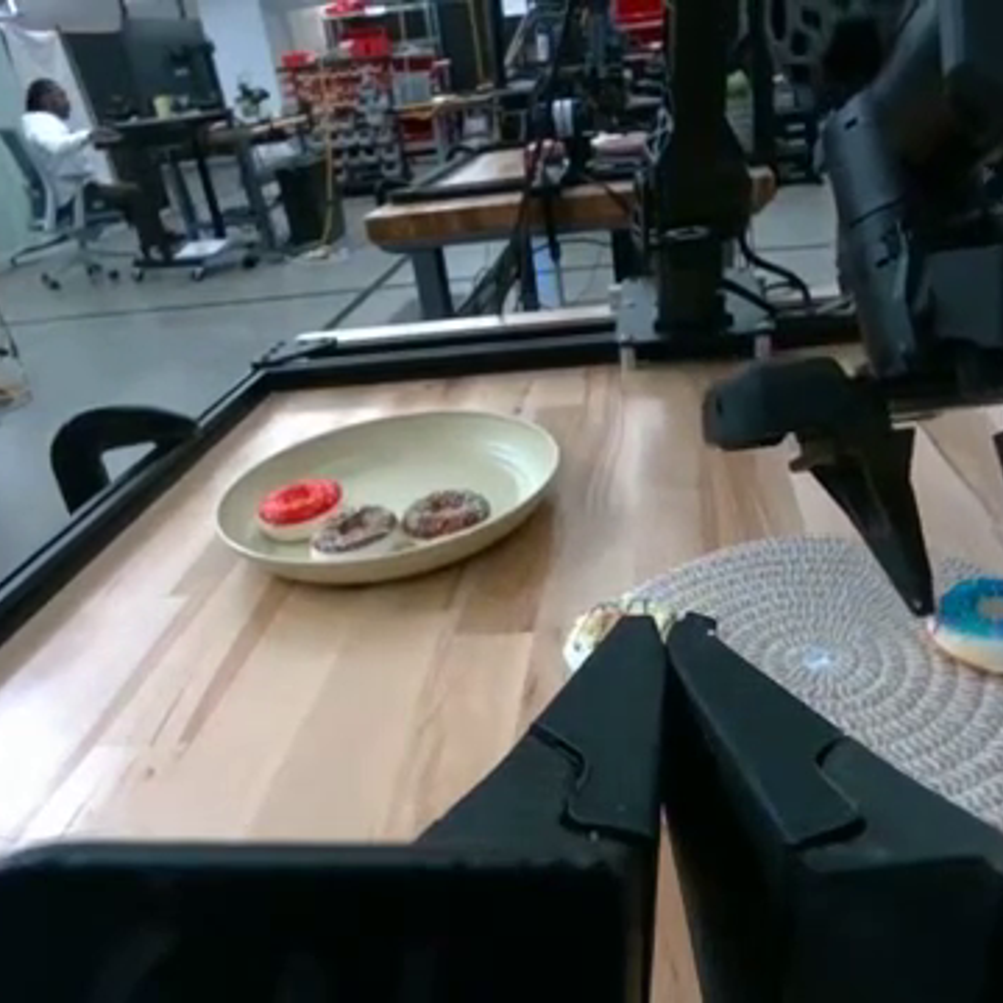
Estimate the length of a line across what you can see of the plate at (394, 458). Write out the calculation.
True span ≈ 19.6 cm
Opposite edges: (222, 535), (559, 460)
Span in the image = √((559 − 222)² + (535 − 460)²) = 345 px
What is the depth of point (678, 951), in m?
0.28
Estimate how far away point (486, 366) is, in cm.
78.4
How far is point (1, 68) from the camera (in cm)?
444.3
